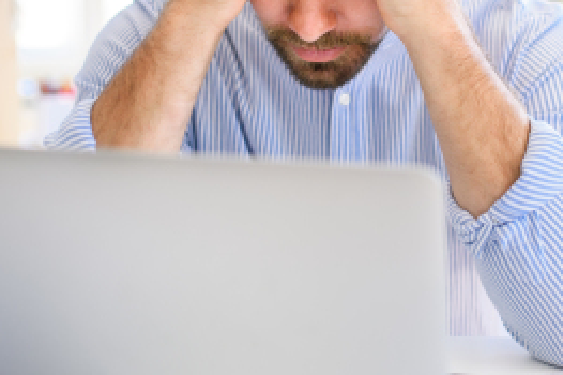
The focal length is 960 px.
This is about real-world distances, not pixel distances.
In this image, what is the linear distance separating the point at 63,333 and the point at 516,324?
45 cm

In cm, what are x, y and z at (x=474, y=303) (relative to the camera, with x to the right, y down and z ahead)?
(24, 15, 120)

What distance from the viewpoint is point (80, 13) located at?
3.85m

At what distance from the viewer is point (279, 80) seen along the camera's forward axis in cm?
123

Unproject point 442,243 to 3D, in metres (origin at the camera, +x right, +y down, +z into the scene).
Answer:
(0.09, 0.03, 0.53)

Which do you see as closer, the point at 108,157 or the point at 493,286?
the point at 108,157

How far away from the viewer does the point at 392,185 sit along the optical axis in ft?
1.73

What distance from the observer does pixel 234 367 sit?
60cm

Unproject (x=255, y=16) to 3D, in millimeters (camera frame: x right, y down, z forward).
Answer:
(-33, -218, 1222)

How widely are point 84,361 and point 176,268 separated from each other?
10cm

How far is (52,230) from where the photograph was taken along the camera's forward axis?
607mm

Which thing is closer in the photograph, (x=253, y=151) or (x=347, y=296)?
(x=347, y=296)

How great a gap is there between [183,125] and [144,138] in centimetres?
5

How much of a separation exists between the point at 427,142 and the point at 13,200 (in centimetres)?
69

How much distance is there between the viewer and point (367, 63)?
1.17 metres

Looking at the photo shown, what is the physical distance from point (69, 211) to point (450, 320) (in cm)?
71

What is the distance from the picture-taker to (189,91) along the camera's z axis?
3.61 ft

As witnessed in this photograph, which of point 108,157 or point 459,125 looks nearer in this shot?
point 108,157

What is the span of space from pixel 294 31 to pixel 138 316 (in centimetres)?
56

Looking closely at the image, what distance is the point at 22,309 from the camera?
0.64 m

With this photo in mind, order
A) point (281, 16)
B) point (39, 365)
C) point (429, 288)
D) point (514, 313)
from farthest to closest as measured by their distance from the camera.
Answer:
point (281, 16)
point (514, 313)
point (39, 365)
point (429, 288)

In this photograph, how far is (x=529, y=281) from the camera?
2.95 ft

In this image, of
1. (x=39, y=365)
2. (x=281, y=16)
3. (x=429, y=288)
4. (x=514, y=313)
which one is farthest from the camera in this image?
(x=281, y=16)
